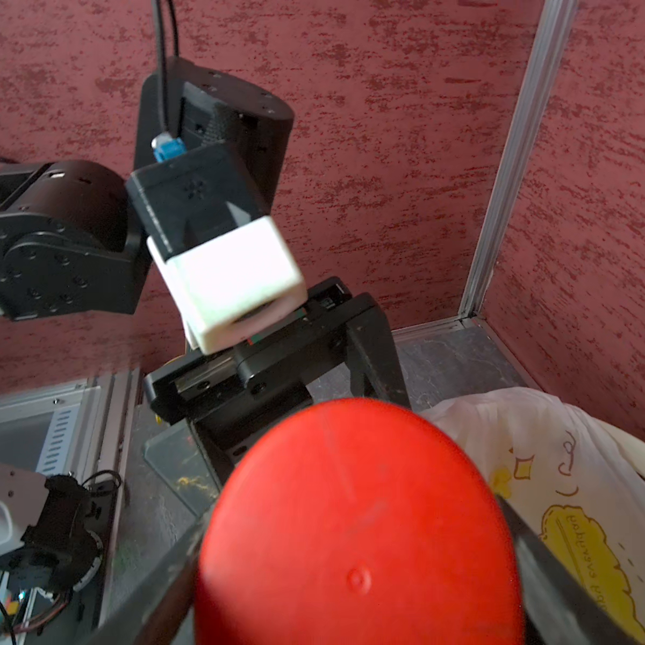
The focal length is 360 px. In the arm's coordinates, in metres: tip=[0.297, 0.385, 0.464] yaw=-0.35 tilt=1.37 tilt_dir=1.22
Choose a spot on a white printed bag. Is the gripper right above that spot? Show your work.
White printed bag: at (567, 474)
Spot straight below the gripper: (353, 522)
Gap right in the picture: about 0.186 m
Gap up in the picture: about 0.119 m
Picture right, in the arm's axes = (cos(yaw), sin(yaw)) = (cos(-0.35), sin(-0.35)) = (0.939, -0.343)
Picture up, in the arm's axes = (-sin(yaw), cos(yaw)) = (0.343, 0.939)
Move = gap right * picture right + gap up * picture up = 0.186 * (0.939, -0.343) + 0.119 * (0.343, 0.939) = (0.215, 0.048) m
Goal = tip + move = (0.297, 0.385) + (0.215, 0.048) = (0.512, 0.433) m
Distance to move = sqrt(0.215^2 + 0.048^2) = 0.220 m
Lined up (within 0.02 m)? 0.220 >= 0.02, so no
